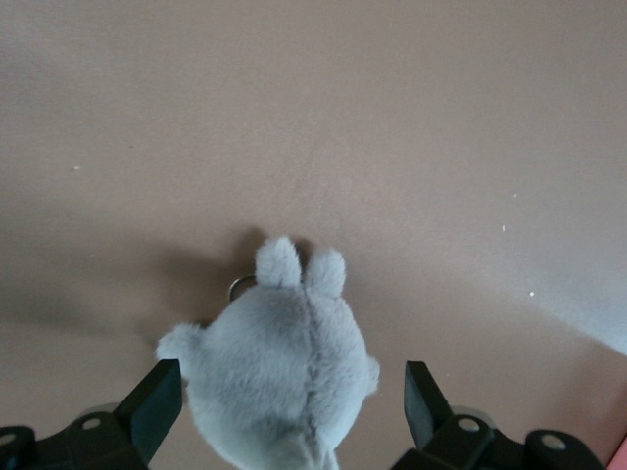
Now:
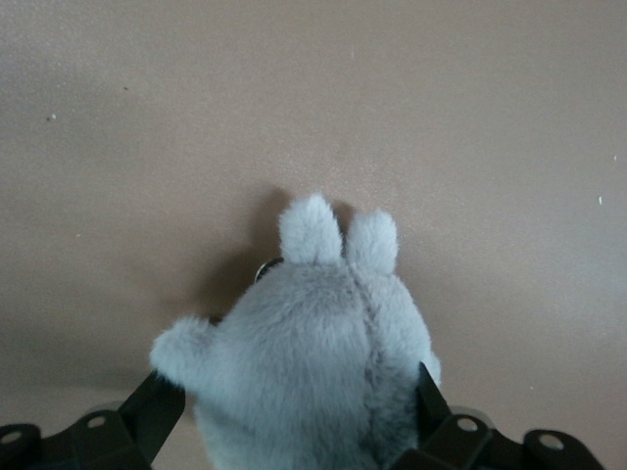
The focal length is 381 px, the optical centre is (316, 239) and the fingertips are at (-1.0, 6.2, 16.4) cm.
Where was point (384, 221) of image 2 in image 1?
[335, 258]
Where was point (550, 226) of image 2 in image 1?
[462, 248]
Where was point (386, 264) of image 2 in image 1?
[334, 290]
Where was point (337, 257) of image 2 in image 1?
[296, 283]
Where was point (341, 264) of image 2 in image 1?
[298, 289]
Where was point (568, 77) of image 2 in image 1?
[477, 135]
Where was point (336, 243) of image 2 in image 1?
[296, 273]
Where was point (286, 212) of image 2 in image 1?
[260, 248]
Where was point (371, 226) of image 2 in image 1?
[324, 261]
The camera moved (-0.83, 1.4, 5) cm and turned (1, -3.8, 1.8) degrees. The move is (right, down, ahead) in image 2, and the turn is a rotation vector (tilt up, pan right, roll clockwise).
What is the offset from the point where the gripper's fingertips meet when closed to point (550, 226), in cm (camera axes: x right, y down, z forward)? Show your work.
Match in image 1: (462, 248)
Lens distortion: small
Corrected for the turn = (462, 248) rotated by (-1, 3.8, -1.8) degrees = (492, 250)
Parallax in x = 492 - 550 = -58 px
Pixels from centre = 492 - 316 = 176 px
Depth = (focal length × move right - pixels from centre × move ahead) / parallax = (381 × (-0.83) - 176 × 5) / (-58) = (-316.23 - 880) / (-58) = -1196.23 / (-58) = 20.6 cm
Right of the camera = (x - centre x) × depth / focal length = (550 - 316) × 20.6 / 381 = 12.7 cm
Down from the camera = (y - centre y) × depth / focal length = (226 - 239) × 20.6 / 381 = -0.7 cm
From the fingertips = (right, down, depth) - fingertips = (12.7, -0.7, 20.6) - (-1.0, 6.2, 16.4) = (13.7, -6.9, 4.2) cm
Would the fingertips close on that exact spot? no
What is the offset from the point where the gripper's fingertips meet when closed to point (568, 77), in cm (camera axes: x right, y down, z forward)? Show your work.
Match in image 1: (477, 135)
Lens distortion: small
Corrected for the turn = (477, 135) rotated by (-1, 3.8, -1.8) degrees = (503, 134)
Parallax in x = 503 - 568 = -65 px
Pixels from centre = 503 - 316 = 187 px
Depth = (focal length × move right - pixels from centre × move ahead) / parallax = (381 × (-0.83) - 187 × 5) / (-65) = (-316.23 - 935) / (-65) = -1251.23 / (-65) = 19.2 cm
Right of the camera ≈ 12.9 cm
Down from the camera ≈ -8.2 cm
From the fingertips = (right, down, depth) - fingertips = (12.9, -8.2, 19.2) - (-1.0, 6.2, 16.4) = (13.9, -14.4, 2.8) cm
Would the fingertips close on that exact spot? no
